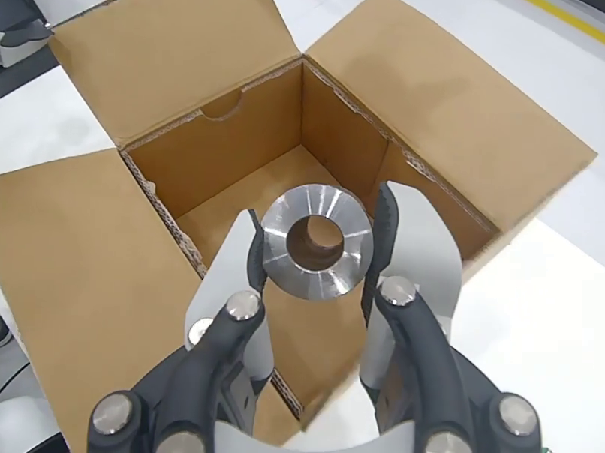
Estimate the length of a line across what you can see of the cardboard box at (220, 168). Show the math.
Physical size ≈ 45.0 cm
Edge pixels: (0, 281), (462, 45)
Size in pixels = sqrt((462 - 0)^2 + (281 - 45)^2) = 519 px
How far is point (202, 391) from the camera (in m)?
0.067
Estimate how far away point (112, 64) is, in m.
0.345
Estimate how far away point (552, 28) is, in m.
1.808
